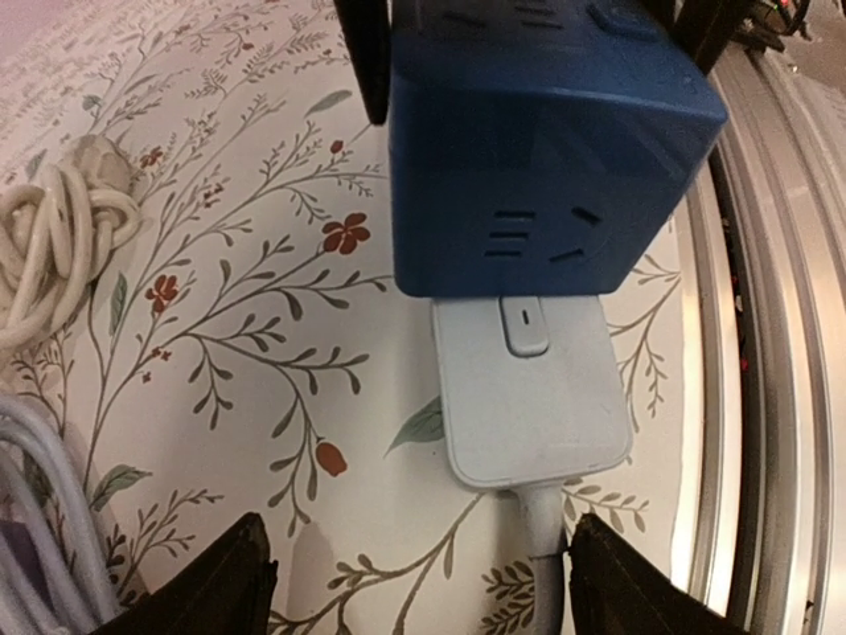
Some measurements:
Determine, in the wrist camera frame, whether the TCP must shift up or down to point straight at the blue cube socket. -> up
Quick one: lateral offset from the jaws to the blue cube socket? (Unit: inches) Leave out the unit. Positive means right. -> 0.8
